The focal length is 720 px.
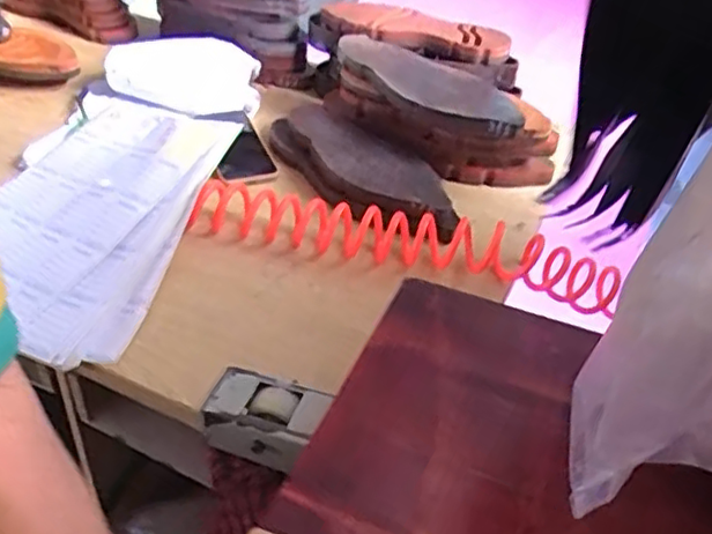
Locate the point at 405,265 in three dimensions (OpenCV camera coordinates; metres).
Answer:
(0.054, -0.002, 0.800)

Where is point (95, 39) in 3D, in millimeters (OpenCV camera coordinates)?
(-417, -363, 1156)

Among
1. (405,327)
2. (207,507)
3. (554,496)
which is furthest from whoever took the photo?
(207,507)

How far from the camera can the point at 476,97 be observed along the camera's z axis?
851mm

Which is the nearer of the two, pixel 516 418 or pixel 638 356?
pixel 638 356

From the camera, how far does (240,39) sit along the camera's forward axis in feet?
3.453

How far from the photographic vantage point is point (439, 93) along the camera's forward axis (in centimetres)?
86.0

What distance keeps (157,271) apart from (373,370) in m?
0.289

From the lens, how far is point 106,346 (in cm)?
66.7

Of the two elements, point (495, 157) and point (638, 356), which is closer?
point (638, 356)

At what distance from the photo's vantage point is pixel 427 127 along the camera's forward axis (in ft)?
2.969

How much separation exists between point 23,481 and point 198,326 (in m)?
0.371

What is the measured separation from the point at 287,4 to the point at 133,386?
1.889 ft

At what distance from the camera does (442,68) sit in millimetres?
909

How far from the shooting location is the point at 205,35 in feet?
3.470

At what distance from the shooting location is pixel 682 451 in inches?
14.20

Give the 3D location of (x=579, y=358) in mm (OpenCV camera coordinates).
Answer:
(174, 72, 563)

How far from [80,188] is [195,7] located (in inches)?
14.57

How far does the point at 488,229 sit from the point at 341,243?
207mm

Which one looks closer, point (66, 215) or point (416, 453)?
point (416, 453)

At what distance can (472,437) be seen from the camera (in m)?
0.506

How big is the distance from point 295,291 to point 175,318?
12.3cm

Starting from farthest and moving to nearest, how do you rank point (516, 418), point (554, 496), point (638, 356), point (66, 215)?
point (66, 215)
point (516, 418)
point (554, 496)
point (638, 356)
